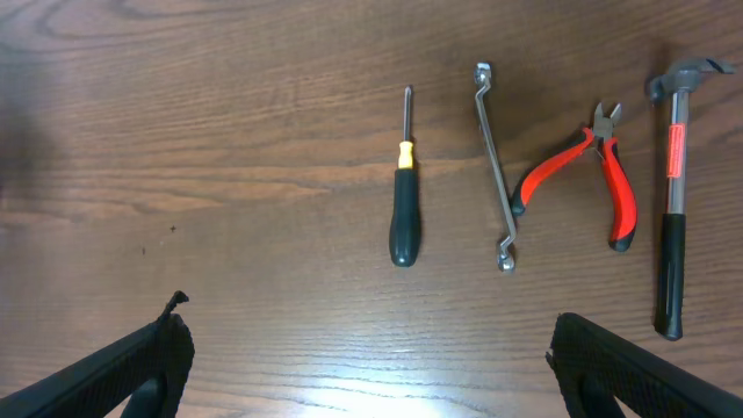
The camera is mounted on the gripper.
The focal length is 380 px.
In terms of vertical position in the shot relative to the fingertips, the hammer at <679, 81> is further up.
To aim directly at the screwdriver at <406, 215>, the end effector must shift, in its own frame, down.
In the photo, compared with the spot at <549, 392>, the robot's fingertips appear higher.
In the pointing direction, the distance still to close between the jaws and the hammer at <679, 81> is 7.1 in.
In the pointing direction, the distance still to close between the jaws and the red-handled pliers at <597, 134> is 7.8 in.
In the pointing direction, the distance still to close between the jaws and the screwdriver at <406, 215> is 7.5 in.
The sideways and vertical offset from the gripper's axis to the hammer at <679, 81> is 7.9 in to the right and 1.8 in up.
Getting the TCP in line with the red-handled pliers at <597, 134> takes 6.5 in to the right and 0.3 in up.
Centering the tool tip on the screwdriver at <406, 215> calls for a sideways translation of 1.1 in to the right.
